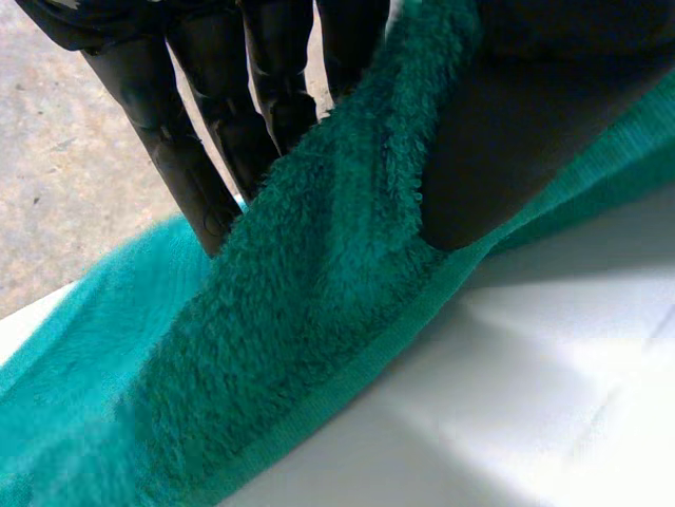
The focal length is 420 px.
The depth of the point at (x=52, y=211) is 0.47 m.
The estimated distance from the point at (x=20, y=21) to the point at (x=132, y=179) is 0.19 m.
The depth of the point at (x=21, y=321) is 0.42 m.
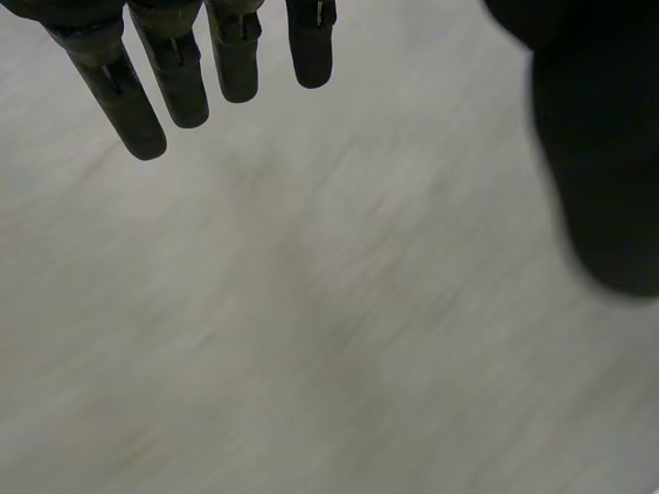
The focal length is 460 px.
The depth of the point at (x=359, y=19) is 0.85 m.
The estimated distance from the point at (x=51, y=435) to the point at (x=223, y=384) is 0.20 m.
The depth of the point at (x=223, y=384) is 0.58 m.
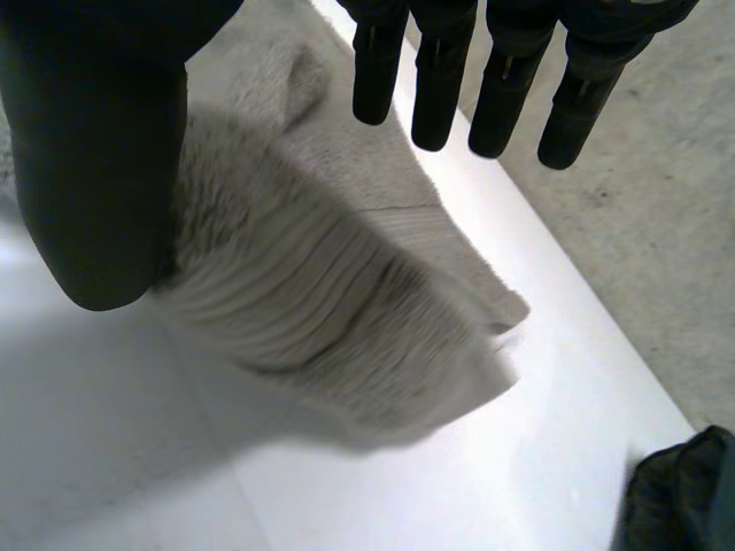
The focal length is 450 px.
The depth of the point at (x=571, y=358) is 0.38 m.
The estimated distance from the point at (x=106, y=532) to the point at (x=409, y=529) is 0.10 m.
The depth of the point at (x=403, y=436) is 0.19 m.
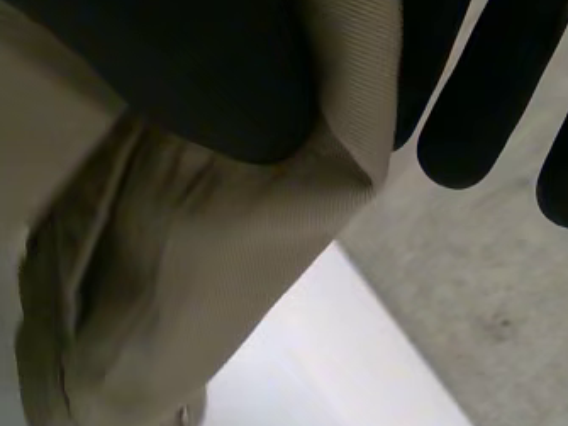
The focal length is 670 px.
The depth of the point at (x=473, y=241) is 0.56 m.
The estimated distance from the point at (x=360, y=265) to the point at (x=489, y=391) is 0.16 m.
The depth of the point at (x=489, y=391) is 0.55 m.
